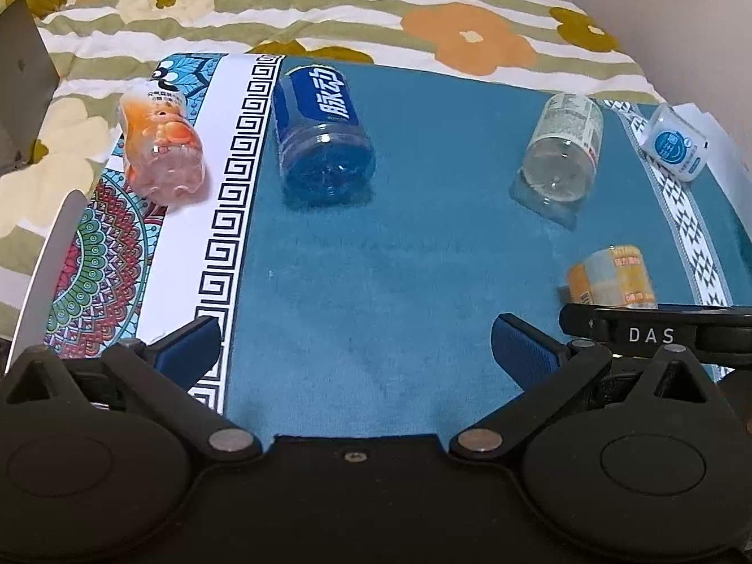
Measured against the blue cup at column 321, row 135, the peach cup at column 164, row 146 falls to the left in the image.
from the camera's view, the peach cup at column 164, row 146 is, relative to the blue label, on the left.
